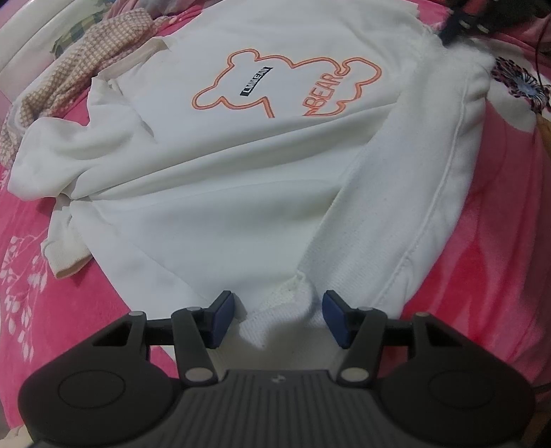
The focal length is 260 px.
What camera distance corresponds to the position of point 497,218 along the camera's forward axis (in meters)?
0.150

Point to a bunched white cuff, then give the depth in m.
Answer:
[286,309], 0.136 m

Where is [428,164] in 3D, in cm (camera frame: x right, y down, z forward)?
(10.6, -4.3, 15.8)

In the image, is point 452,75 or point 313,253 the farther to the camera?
point 452,75

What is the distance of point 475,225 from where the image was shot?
15.3 cm

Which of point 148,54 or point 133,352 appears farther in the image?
point 148,54

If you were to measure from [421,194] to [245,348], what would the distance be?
5.59 inches

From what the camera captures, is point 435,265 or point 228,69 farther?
point 228,69

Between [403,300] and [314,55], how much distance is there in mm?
250

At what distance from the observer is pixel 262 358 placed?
0.126m

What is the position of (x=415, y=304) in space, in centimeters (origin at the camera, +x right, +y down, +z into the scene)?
(8.6, 4.8, 13.9)

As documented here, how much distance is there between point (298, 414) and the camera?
0.045 metres

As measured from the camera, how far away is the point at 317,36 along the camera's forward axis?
250 mm

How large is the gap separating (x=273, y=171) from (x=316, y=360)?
0.127 m

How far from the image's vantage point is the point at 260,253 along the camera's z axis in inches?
6.51

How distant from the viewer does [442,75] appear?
0.596 ft

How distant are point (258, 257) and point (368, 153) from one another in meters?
0.100

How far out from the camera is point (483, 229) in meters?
0.150
